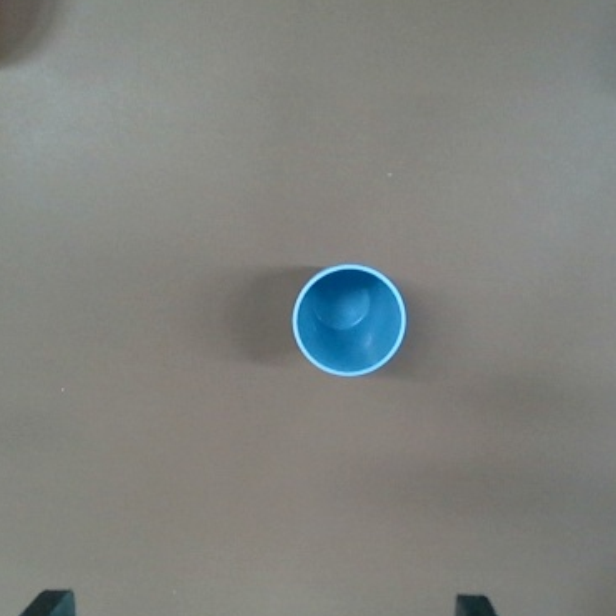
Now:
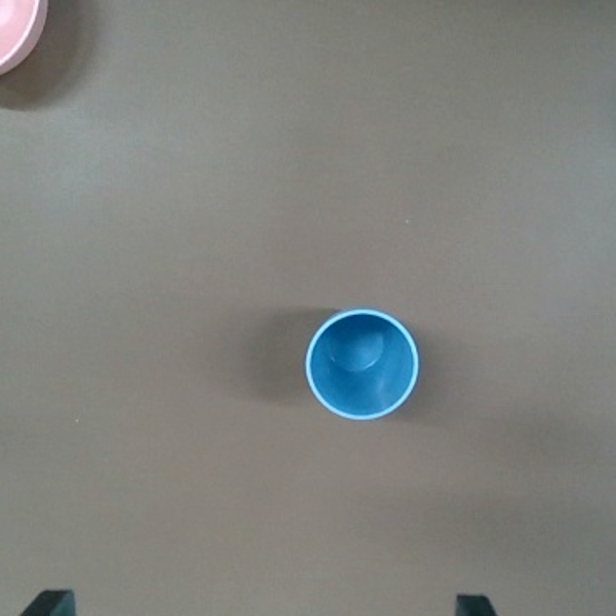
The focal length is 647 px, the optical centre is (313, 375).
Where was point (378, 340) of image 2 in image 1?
[365, 297]
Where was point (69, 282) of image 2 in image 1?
[46, 248]
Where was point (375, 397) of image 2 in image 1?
[363, 353]
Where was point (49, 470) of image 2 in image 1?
[36, 441]
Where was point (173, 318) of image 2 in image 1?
[156, 282]
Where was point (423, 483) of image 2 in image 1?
[414, 439]
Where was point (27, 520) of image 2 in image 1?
[17, 492]
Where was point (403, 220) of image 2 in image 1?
[386, 173]
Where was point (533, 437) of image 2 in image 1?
[521, 389]
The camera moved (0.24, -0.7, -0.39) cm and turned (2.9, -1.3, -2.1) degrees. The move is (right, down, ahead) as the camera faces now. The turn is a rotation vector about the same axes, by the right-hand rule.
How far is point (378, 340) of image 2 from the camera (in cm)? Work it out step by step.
In image 1: (365, 297)
Lens distortion: small
Corrected for the turn = (365, 297) rotated by (-2.9, 1.3, 2.1) degrees = (382, 332)
Parallax in y = 332 - 340 = -8 px, too small to triangulate
Depth by eye ≈ 54.8 cm
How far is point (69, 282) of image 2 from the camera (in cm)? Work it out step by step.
In image 1: (46, 248)
Lens distortion: small
Corrected for the turn = (46, 248) rotated by (-2.9, 1.3, 2.1) degrees = (69, 273)
Parallax in y = 273 - 282 = -9 px, too small to triangulate
Depth by eye ≈ 55.0 cm
